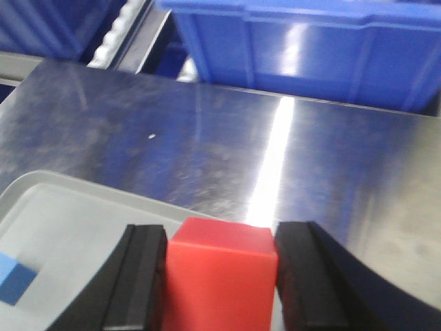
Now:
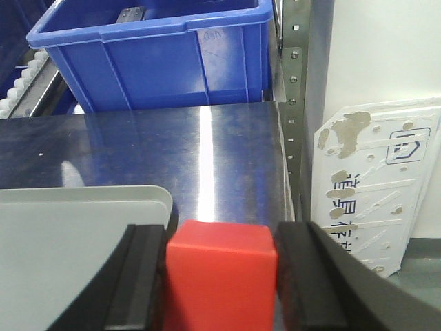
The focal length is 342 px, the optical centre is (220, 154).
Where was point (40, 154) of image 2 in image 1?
[151, 136]
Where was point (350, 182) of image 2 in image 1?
out of view
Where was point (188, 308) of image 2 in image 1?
moved
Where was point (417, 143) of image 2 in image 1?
out of view
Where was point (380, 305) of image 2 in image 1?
on the gripper
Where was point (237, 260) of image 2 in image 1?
moved
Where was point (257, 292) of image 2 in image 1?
moved
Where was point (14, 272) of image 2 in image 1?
hidden
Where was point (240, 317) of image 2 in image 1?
moved
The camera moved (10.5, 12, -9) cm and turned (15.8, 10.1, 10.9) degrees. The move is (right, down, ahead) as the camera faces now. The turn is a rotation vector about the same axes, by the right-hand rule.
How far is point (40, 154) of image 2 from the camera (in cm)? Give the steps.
Same point in image 1: (151, 136)
Lens distortion: small
Without the rotation = (151, 136) rotated by (-15.8, -10.1, -10.9) degrees = (89, 254)
Shift in y = 254 - 154 = 100 px
Pixels from centre = 254 - 154 = 100 px
Depth = (focal length * move down - pixels from centre * move ahead) / shift = (342 * 12 - 100 * (-9)) / 100 = (4104 - (-900)) / 100 = 5004 / 100 = 50.0 cm
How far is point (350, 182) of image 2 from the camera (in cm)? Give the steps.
Same point in image 1: out of view, so can't triangulate
Depth: about 89.8 cm
